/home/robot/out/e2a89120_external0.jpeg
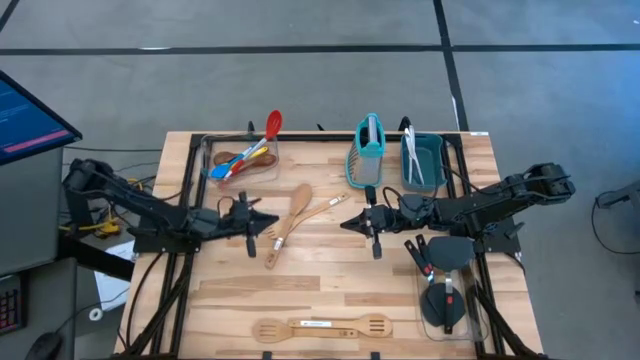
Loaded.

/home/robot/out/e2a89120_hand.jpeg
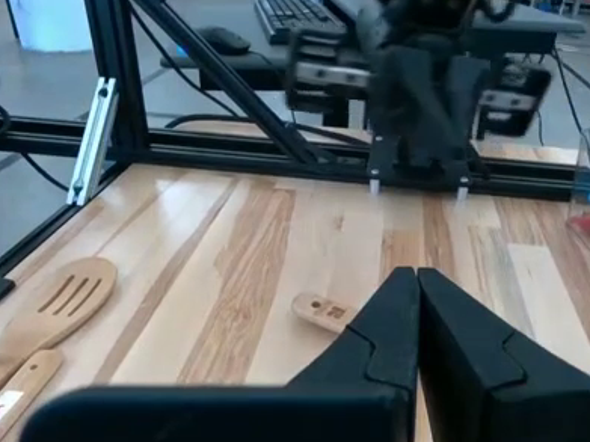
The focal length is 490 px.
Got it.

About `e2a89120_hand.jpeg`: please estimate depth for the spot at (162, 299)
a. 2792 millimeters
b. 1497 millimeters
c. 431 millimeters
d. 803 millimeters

c

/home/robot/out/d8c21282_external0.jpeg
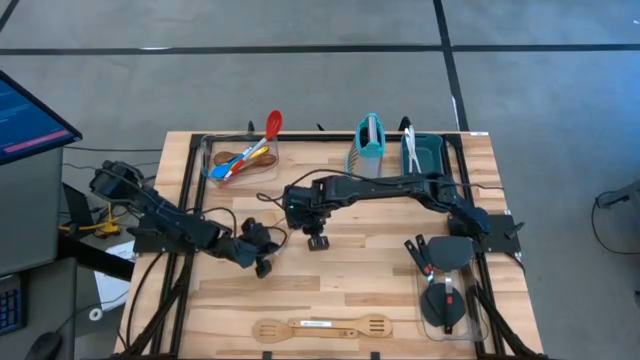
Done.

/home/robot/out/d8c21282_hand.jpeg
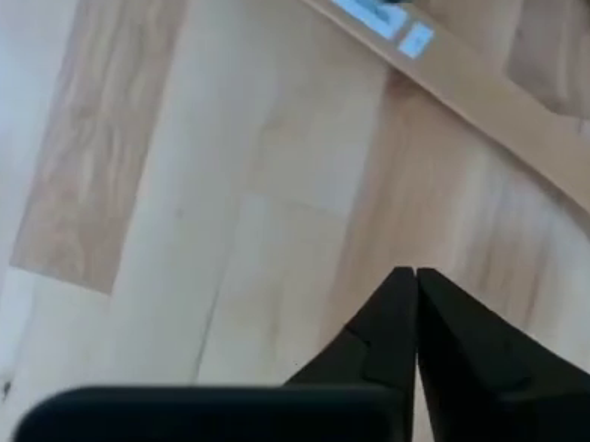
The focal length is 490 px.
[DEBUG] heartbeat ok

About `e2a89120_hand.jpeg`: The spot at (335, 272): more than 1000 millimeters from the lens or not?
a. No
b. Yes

a

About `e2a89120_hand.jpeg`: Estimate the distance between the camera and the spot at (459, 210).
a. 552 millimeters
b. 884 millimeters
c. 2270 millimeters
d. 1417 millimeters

a

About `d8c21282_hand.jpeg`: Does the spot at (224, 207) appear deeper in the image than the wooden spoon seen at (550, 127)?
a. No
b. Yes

b

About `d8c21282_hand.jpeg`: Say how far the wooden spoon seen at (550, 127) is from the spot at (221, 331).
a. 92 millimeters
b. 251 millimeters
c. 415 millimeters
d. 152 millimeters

d

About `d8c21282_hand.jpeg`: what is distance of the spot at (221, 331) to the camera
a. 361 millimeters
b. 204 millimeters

b

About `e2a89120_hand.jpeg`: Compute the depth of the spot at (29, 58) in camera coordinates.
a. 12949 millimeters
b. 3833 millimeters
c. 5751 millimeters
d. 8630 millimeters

b

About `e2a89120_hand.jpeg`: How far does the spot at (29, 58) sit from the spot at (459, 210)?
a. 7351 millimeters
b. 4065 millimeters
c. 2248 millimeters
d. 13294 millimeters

b

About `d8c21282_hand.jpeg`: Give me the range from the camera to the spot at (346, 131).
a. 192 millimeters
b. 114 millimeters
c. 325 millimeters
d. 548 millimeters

a

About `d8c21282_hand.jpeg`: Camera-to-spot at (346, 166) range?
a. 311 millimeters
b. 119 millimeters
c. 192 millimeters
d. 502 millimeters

c

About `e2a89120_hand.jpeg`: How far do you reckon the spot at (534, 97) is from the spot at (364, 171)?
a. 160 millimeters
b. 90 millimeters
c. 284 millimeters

c

